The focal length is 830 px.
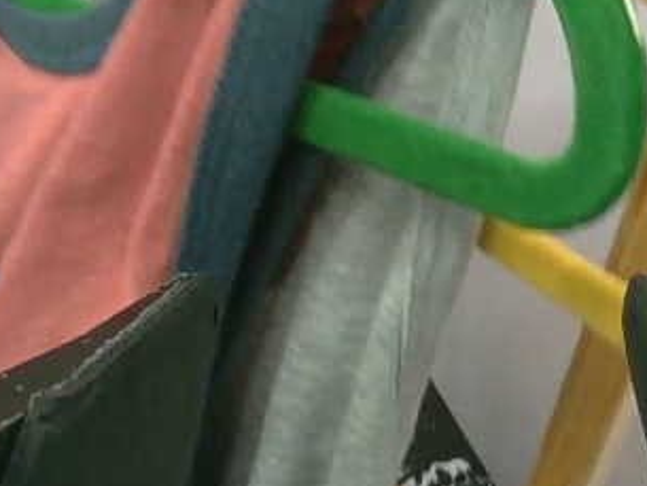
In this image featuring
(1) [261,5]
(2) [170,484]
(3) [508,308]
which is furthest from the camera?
(3) [508,308]

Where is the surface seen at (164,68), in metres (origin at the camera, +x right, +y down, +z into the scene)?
(-0.031, -0.034, 0.166)

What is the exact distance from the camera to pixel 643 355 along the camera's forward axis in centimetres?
13.4

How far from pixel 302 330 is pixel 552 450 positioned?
3.31 inches

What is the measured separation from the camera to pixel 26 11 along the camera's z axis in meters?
0.240

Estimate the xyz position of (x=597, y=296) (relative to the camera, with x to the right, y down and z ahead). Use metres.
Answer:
(0.055, 0.011, 0.164)

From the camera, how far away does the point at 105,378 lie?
104mm

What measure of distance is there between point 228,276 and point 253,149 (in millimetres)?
31

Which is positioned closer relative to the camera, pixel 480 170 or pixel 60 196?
pixel 480 170

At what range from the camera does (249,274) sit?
0.186 metres

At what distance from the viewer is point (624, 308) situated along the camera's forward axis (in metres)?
0.152

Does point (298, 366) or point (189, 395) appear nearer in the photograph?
point (189, 395)

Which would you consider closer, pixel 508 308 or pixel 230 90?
pixel 230 90

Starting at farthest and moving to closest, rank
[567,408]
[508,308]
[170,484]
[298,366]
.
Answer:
[508,308] > [567,408] > [298,366] > [170,484]

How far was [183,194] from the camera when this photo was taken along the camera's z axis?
170mm

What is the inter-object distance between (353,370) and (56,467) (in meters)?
0.105

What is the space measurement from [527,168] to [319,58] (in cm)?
4.9

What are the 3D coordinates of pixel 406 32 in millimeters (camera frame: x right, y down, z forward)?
(16, -41, 160)

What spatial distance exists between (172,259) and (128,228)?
1.3 cm

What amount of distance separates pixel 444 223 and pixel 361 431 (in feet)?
0.179

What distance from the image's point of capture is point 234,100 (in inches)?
6.28

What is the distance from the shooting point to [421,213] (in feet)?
0.565

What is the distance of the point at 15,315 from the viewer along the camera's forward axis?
0.202 meters
